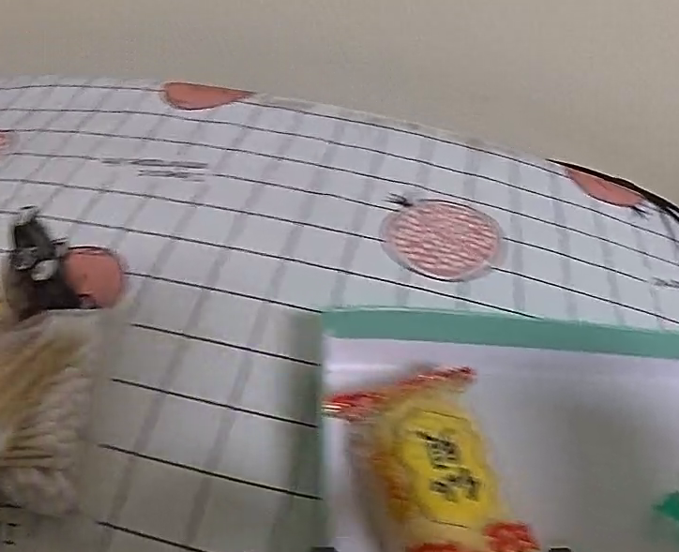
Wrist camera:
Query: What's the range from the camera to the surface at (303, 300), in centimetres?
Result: 25.9 centimetres.
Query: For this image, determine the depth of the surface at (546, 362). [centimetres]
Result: 23.4 centimetres.
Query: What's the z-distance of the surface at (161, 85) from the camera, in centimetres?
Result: 40.1 centimetres.
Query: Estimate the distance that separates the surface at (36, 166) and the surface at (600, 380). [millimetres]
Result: 341 millimetres.
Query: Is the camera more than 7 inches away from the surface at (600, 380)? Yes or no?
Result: Yes.
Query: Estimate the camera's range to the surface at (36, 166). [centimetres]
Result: 32.3 centimetres.
